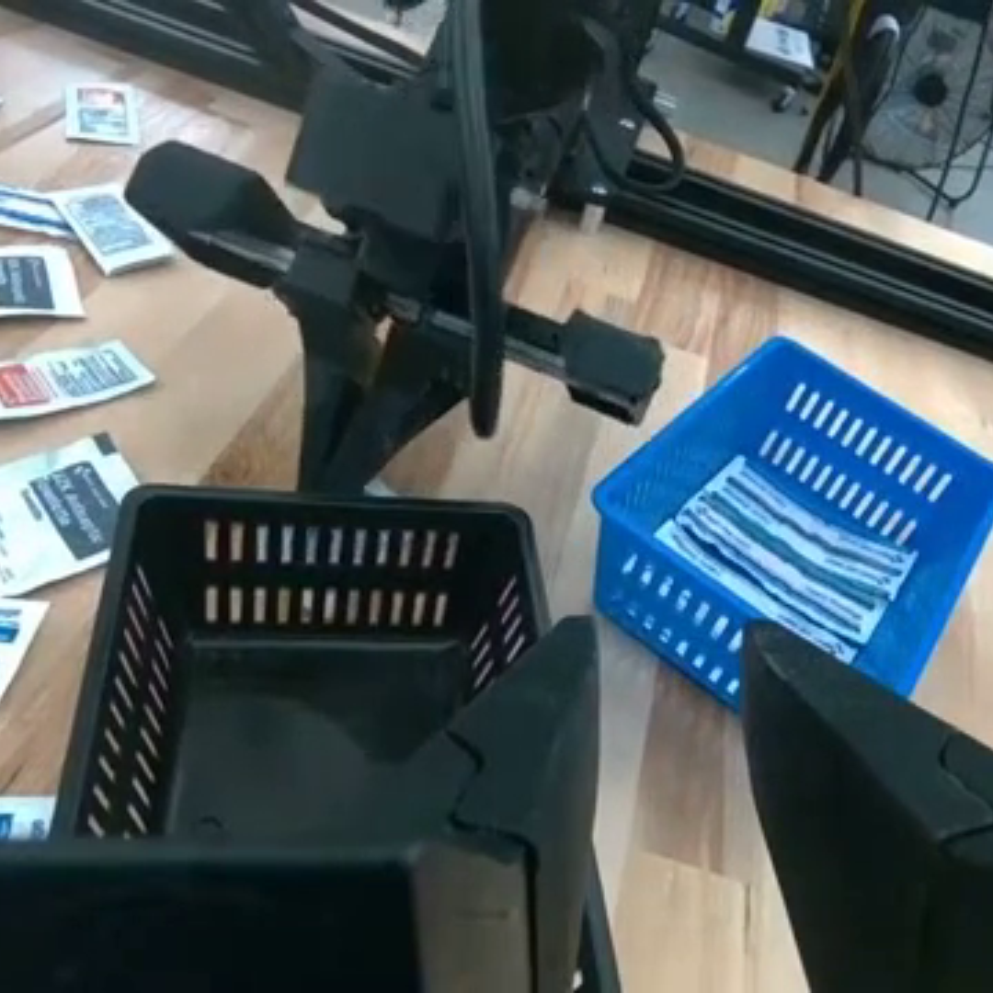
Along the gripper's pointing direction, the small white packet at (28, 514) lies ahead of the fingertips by 6.8 inches.
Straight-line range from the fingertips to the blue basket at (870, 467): 11.9 inches.
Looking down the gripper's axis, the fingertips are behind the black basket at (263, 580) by 5.7 inches.
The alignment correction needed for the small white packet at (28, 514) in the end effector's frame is 7.6 inches left and 2.0 inches down.
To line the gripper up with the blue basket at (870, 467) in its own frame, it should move 4.4 inches right and 2.7 inches down.
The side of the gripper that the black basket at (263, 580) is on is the left.
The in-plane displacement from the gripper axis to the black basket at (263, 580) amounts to 4.2 inches left and 2.4 inches down.
